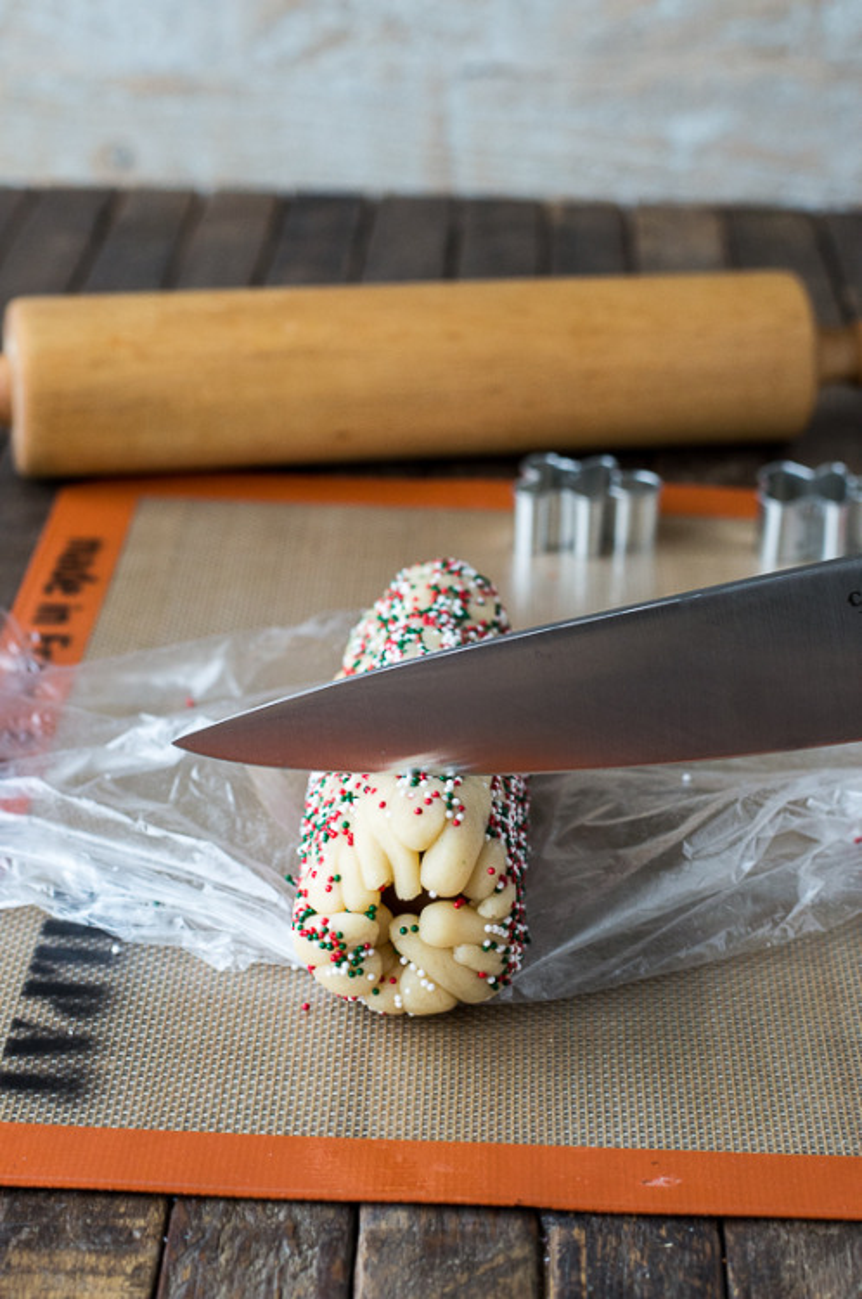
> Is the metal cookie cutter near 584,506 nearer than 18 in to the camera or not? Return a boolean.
False
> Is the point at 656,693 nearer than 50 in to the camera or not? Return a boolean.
True
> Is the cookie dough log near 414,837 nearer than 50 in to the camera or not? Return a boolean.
True
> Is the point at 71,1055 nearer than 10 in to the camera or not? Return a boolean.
False
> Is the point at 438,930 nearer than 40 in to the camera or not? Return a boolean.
True
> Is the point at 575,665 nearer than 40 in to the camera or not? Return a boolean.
True
